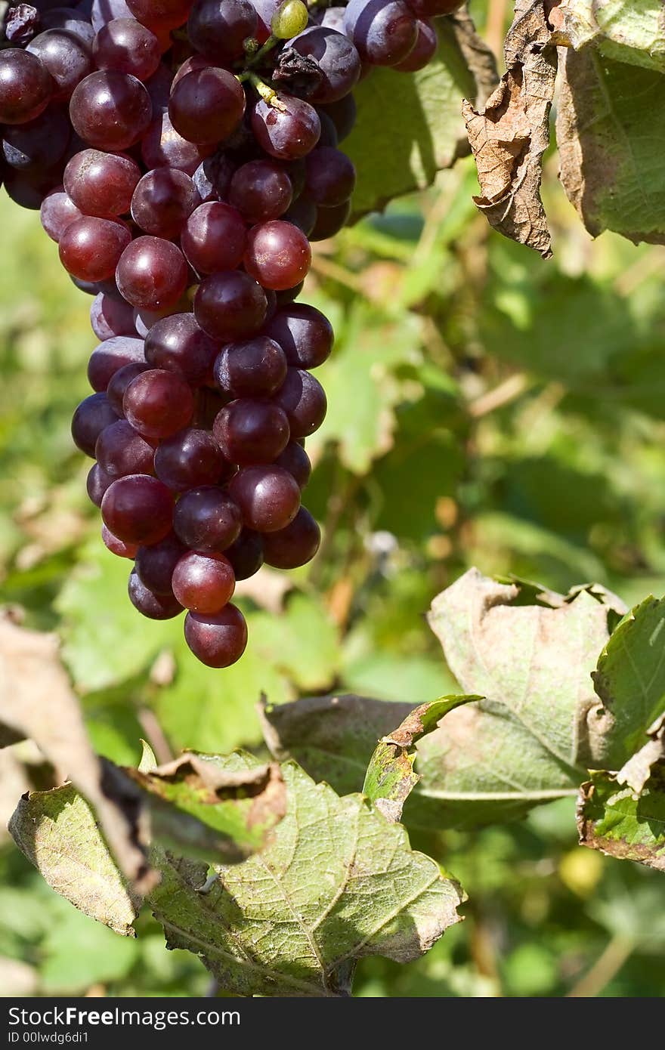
The depth of the grapevine leaf seen at x=304, y=904 is 371 mm.
Out of the surface at x=567, y=760 and the surface at x=221, y=813, closest to the camera is the surface at x=221, y=813.
The z-distance from the camera to the surface at x=607, y=99 is 378 mm.
The dark purple grape seen at x=110, y=110 lies at roughly 339 mm from the camera.
